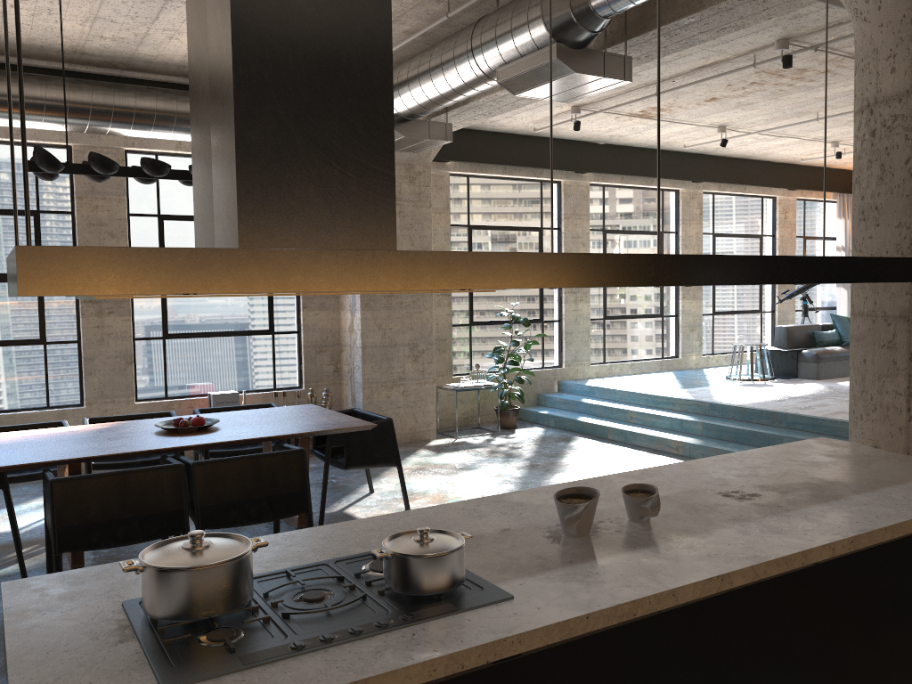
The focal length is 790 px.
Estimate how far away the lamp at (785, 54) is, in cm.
633.9
